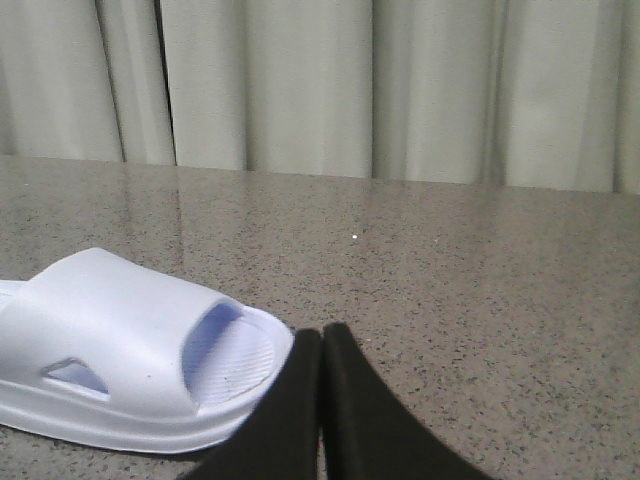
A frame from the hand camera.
sideways offset the slipper @ (131, 350) vs gripper
(in m)
=> left 0.081
Does the TCP fall short of the slipper @ (131, 350) after 0.05 m along its heading? Yes or no?
=> yes
